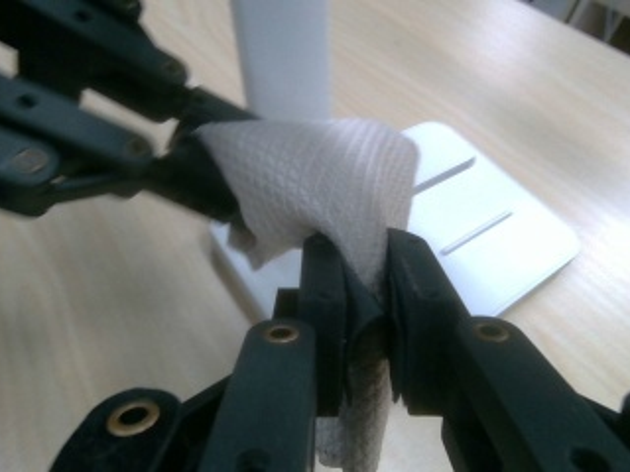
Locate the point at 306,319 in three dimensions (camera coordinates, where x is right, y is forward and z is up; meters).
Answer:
(-0.001, 0.074, -0.014)

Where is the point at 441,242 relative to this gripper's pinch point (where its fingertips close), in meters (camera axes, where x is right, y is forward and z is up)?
(0.054, 0.106, 0.003)

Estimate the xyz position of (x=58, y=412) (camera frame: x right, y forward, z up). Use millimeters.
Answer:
(-100, 167, -69)

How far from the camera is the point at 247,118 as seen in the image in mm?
120

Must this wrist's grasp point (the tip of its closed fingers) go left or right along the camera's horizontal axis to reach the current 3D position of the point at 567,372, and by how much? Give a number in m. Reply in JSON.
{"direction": "right", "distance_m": 0.106}

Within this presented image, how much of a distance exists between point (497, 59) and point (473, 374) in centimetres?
39.8

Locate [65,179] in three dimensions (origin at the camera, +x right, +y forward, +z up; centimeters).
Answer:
(-5.7, 9.8, 1.3)

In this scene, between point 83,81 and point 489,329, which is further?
point 83,81

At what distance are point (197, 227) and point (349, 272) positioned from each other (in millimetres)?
160

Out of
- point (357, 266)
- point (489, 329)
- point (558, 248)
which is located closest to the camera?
point (489, 329)

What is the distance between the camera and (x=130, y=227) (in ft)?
0.75

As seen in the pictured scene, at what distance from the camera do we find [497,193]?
24.5 cm

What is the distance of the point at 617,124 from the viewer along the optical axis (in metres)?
0.33

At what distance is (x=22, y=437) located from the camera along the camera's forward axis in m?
0.16

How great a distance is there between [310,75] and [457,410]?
0.470 ft

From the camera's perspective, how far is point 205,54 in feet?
1.13

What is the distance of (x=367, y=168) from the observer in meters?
0.10

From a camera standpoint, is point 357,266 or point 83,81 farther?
point 83,81

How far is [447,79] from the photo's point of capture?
0.35m

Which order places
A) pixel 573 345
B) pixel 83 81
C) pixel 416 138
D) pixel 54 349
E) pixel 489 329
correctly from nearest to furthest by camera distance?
pixel 489 329 → pixel 83 81 → pixel 54 349 → pixel 573 345 → pixel 416 138

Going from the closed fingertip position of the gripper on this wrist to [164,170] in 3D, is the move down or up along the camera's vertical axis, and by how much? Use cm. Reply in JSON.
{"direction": "up", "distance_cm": 2.4}

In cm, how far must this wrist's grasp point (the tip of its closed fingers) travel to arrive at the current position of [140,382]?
11.7

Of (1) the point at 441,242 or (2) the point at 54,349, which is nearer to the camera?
(2) the point at 54,349

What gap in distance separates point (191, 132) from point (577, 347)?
199mm

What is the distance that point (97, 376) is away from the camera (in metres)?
0.18

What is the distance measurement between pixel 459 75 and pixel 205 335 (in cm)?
30.0

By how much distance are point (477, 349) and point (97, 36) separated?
0.373 feet
